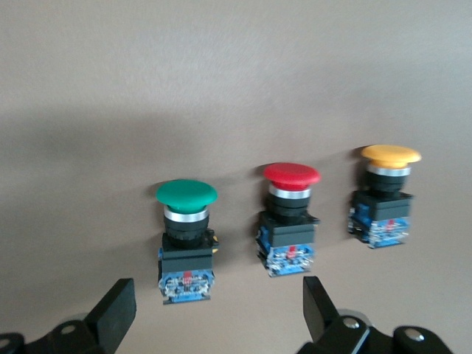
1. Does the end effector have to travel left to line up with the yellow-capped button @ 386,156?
No.
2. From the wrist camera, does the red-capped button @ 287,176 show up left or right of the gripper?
Right.
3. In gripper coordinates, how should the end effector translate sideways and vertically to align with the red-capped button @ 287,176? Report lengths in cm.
4.4 centimeters to the right, 5.8 centimeters up.
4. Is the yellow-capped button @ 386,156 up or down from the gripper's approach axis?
Up.
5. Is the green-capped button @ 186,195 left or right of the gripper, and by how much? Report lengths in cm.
2.0 centimeters to the left.
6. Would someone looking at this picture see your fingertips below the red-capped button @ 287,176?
Yes.
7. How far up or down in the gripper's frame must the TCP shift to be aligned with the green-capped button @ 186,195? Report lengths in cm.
4.7 centimeters up.
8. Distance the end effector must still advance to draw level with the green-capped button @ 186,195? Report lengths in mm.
17 millimeters.
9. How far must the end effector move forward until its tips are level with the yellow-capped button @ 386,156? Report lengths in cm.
5.0 centimeters.
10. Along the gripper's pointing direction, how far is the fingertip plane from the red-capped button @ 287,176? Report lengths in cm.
2.8 centimeters.
